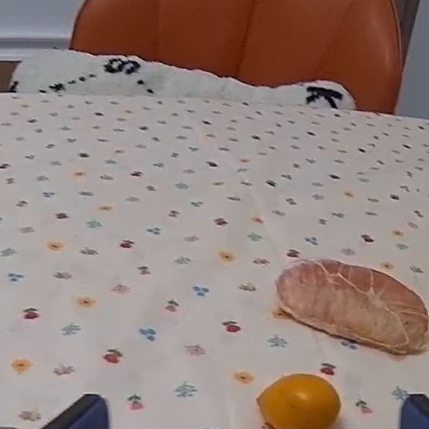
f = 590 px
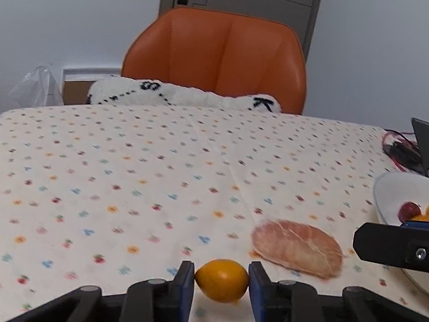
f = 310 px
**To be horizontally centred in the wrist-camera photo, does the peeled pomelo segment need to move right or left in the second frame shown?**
left

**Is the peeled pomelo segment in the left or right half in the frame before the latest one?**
right

